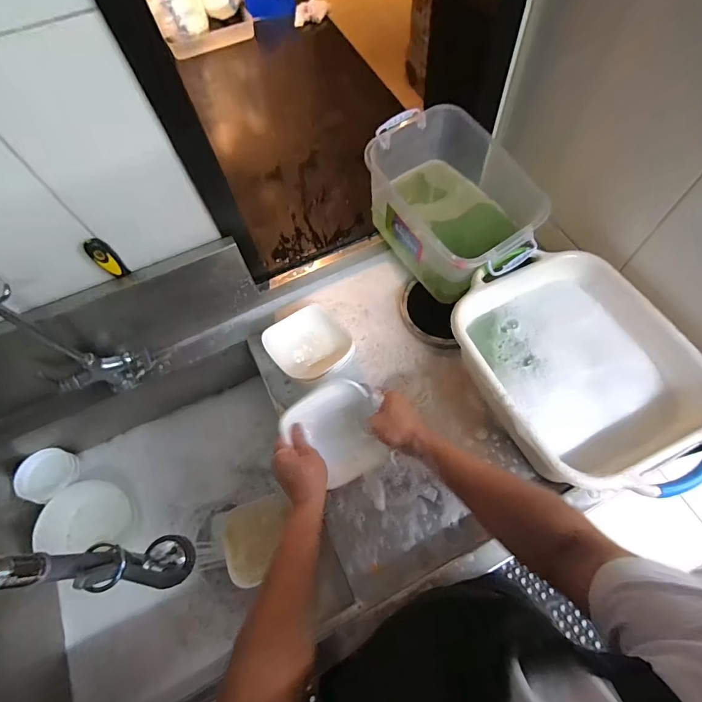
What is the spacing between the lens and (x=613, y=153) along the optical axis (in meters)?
0.632

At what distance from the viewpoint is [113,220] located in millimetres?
664

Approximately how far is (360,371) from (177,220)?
43.3 cm

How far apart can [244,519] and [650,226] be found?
912 mm

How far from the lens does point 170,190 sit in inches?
26.38

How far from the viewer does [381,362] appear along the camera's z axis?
2.716ft

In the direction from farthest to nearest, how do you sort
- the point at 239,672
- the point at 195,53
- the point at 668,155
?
the point at 195,53
the point at 668,155
the point at 239,672

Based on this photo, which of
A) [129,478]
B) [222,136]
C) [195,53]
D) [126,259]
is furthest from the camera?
[222,136]

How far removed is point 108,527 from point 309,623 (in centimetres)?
71.0

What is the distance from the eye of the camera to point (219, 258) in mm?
759

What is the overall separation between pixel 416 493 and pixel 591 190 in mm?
636

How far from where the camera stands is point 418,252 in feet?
2.552

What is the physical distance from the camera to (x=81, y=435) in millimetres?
935

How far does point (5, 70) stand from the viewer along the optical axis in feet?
1.564

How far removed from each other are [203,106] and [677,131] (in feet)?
4.613

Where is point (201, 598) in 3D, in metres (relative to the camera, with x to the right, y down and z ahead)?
(-0.309, 0.518, 0.798)

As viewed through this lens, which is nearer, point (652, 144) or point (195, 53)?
point (652, 144)

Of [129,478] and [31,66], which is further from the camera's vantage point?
[129,478]

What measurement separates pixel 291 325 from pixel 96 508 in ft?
2.124

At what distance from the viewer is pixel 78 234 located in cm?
65.1

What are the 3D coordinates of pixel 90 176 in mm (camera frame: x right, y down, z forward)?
(-375, -251, 604)

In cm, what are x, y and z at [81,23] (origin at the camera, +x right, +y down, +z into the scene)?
(-29.2, -35.5, 46.5)

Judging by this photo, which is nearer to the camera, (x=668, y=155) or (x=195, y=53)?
(x=668, y=155)
